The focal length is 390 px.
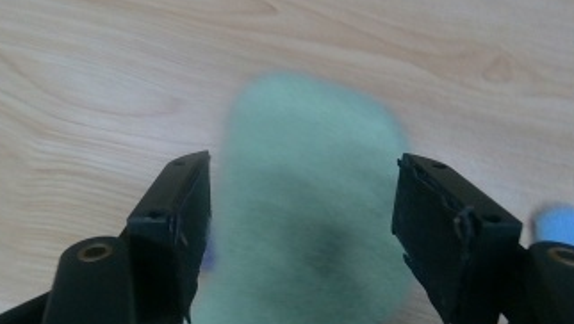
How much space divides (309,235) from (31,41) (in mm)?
160

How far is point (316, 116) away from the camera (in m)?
0.167

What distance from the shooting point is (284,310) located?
0.457 feet

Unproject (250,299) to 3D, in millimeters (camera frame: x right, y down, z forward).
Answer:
(-13, 50, 140)

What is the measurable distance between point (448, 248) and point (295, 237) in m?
0.076

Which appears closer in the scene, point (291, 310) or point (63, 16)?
point (291, 310)

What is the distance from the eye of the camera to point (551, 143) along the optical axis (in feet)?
0.539

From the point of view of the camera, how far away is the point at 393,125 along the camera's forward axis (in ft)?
0.544

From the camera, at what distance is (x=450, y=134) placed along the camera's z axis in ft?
0.541

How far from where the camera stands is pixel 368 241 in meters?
0.149

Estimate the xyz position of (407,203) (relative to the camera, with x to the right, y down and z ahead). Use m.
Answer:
(0.029, 0.010, 0.097)

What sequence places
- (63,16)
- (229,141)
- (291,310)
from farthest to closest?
(63,16) > (229,141) > (291,310)

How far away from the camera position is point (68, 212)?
5.91 inches

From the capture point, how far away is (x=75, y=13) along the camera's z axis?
18.5 centimetres

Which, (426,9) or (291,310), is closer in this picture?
(291,310)

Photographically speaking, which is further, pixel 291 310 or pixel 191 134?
pixel 191 134

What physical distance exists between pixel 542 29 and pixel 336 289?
0.153m

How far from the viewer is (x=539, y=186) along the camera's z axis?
0.517 ft

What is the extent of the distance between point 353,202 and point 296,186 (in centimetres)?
2.3

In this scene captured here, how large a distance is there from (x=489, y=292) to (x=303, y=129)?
0.103 meters

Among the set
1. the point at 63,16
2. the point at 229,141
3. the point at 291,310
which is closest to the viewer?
the point at 291,310

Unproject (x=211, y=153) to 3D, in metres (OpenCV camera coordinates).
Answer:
(-0.032, -0.003, 0.160)

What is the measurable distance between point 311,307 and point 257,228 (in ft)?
0.114
